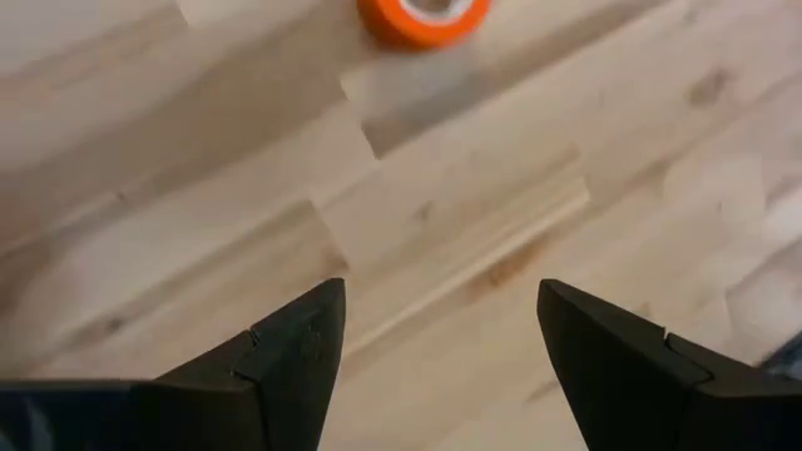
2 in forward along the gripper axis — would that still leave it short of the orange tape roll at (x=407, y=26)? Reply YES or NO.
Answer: YES
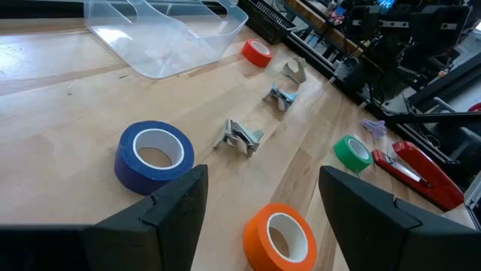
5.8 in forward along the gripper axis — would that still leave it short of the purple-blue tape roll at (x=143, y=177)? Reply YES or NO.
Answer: NO
